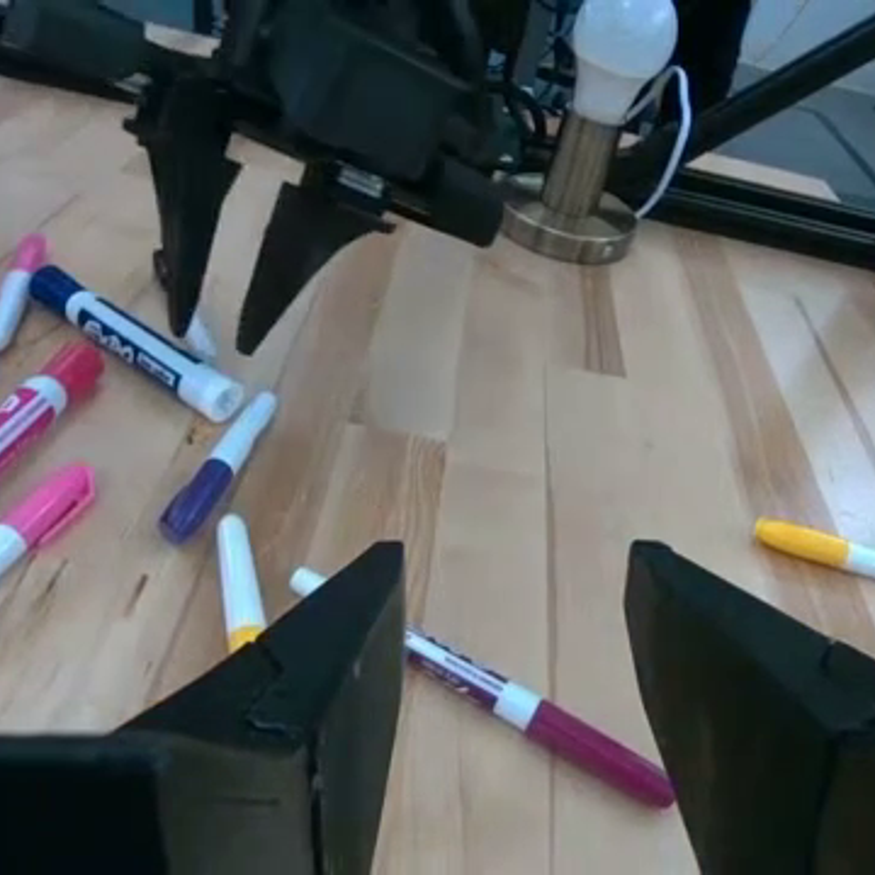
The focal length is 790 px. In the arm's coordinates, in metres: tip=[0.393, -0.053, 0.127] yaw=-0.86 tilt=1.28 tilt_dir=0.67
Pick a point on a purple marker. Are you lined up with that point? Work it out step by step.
Purple marker: at (193, 501)
Spot straight below the gripper: below the image
Offset right in the image: about -0.085 m
Offset up in the image: about 0.131 m
Image right, in the arm's axes = (cos(yaw), sin(yaw)) = (cos(-0.86), sin(-0.86)) = (0.652, -0.758)
Image up, in the arm's axes = (-sin(yaw), cos(yaw)) = (0.758, 0.652)
Move = offset right * image right + offset up * image up = -0.085 * (0.652, -0.758) + 0.131 * (0.758, 0.652) = (0.044, 0.150) m
New position = tip + move = (0.393, -0.053) + (0.044, 0.150) = (0.437, 0.097) m
Distance to move = sqrt(0.044^2 + 0.150^2) = 0.156 m
Lined up (within 0.02 m)? 0.156 >= 0.02, so no
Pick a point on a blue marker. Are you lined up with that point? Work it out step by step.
Blue marker: at (108, 324)
Spot straight below the gripper: below the image
Offset right in the image: about -0.143 m
Offset up in the image: about 0.221 m
Image right, in the arm's axes = (cos(yaw), sin(yaw)) = (cos(-0.86), sin(-0.86)) = (0.652, -0.758)
Image up, in the arm's axes = (-sin(yaw), cos(yaw)) = (0.758, 0.652)
Move = offset right * image right + offset up * image up = -0.143 * (0.652, -0.758) + 0.221 * (0.758, 0.652) = (0.074, 0.252) m
New position = tip + move = (0.393, -0.053) + (0.074, 0.252) = (0.467, 0.199) m
Distance to move = sqrt(0.074^2 + 0.252^2) = 0.263 m
Lined up (within 0.02 m)? 0.263 >= 0.02, so no
